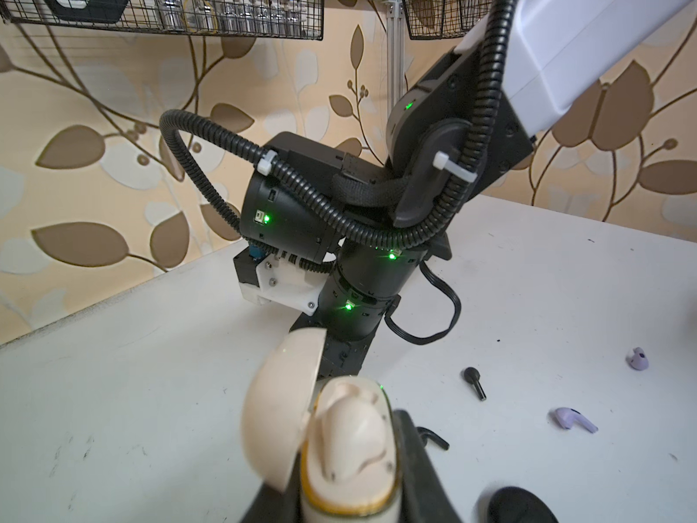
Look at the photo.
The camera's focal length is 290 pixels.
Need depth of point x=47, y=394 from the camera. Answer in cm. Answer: 34.5 centimetres
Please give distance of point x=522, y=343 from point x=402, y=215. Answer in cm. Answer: 27.9 centimetres
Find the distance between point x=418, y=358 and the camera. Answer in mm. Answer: 337 millimetres
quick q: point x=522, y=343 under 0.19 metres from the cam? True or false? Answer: false
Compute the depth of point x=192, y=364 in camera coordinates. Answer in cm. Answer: 36.0 centimetres
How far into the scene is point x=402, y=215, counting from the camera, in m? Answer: 0.156 metres
